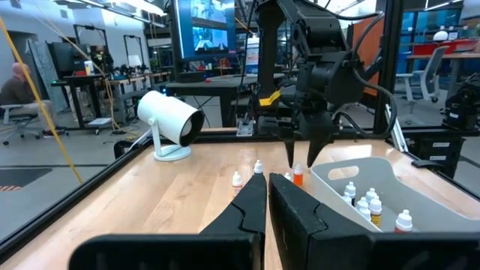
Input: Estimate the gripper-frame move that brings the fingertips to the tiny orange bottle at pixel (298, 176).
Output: Right: 101 millimetres, down: 186 millimetres, forward: 337 millimetres.
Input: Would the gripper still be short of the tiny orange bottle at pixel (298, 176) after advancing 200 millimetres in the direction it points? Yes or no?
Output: Yes.
